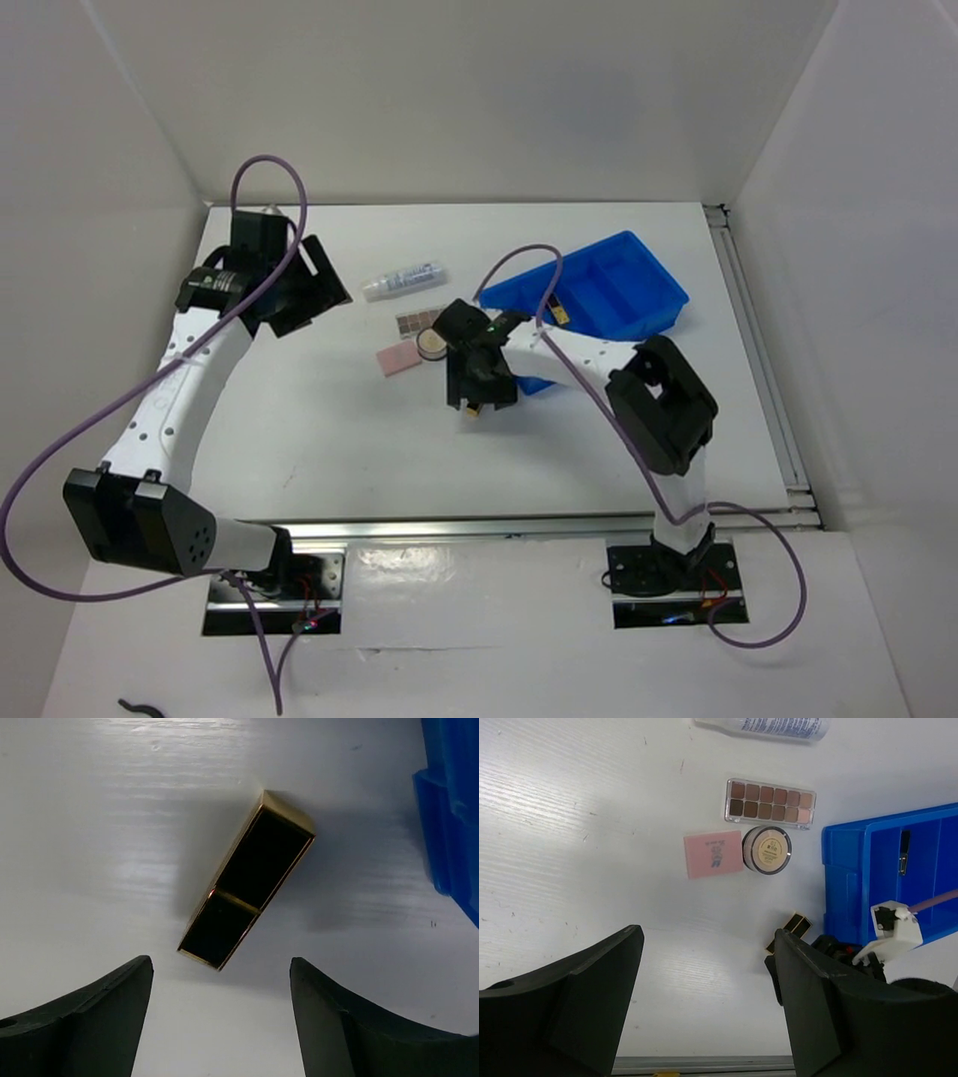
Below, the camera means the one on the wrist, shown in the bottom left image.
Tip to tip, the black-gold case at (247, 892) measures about 76 mm.
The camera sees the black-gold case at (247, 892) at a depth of 132 mm.
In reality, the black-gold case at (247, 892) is 23 mm wide.
